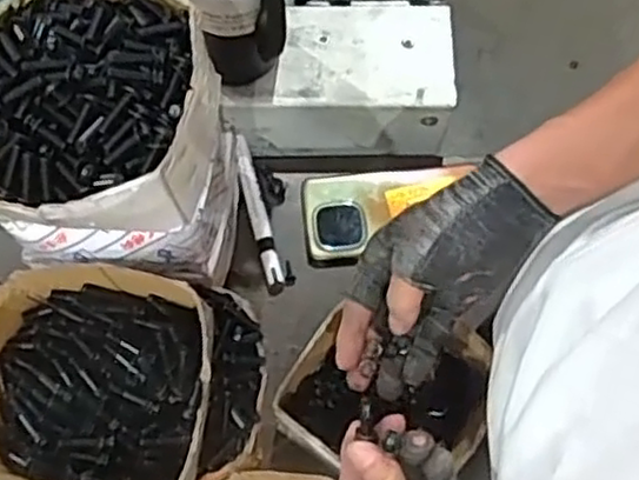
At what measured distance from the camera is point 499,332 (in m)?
0.581

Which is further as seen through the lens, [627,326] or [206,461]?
[206,461]

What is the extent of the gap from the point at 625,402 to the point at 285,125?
0.416m

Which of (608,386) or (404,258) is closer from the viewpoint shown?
(608,386)

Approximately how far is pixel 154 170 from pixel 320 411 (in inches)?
11.14

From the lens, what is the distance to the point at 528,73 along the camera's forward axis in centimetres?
153.8

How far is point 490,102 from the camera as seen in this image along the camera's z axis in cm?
148.6

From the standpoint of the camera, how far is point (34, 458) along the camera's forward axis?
1.724 feet

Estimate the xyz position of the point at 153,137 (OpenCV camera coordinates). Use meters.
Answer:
(-0.096, -0.059, 0.458)

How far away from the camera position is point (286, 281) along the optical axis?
69.2cm

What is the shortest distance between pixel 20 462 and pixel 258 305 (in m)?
0.237

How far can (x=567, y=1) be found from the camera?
5.217ft

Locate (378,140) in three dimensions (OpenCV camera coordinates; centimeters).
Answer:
(5.3, -9.1, 75.1)

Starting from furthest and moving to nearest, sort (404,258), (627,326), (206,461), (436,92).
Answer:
(436,92)
(206,461)
(404,258)
(627,326)

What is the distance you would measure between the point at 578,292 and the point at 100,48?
31.4cm

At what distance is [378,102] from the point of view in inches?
27.22

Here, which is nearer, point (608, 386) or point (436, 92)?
point (608, 386)

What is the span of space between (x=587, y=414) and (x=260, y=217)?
367 millimetres

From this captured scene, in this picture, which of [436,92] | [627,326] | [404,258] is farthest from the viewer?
[436,92]

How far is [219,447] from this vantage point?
1.961ft

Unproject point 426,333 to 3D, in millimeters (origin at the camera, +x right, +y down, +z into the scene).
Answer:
(71, 63, 553)

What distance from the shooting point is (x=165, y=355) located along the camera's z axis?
0.546m

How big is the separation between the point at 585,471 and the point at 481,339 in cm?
21.9
